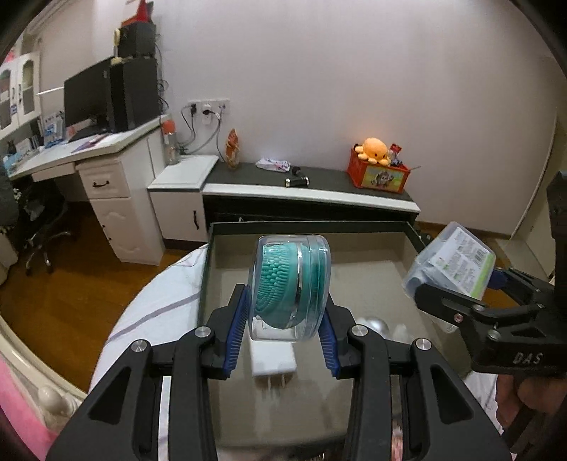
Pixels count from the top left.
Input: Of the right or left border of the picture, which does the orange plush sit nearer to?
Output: Right.
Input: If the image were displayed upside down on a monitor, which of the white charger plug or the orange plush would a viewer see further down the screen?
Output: The orange plush.
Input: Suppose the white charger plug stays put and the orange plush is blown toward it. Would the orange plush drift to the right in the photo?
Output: No.
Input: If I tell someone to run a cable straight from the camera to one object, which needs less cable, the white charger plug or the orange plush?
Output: The white charger plug.
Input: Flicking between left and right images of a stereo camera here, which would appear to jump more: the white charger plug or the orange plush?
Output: The white charger plug.
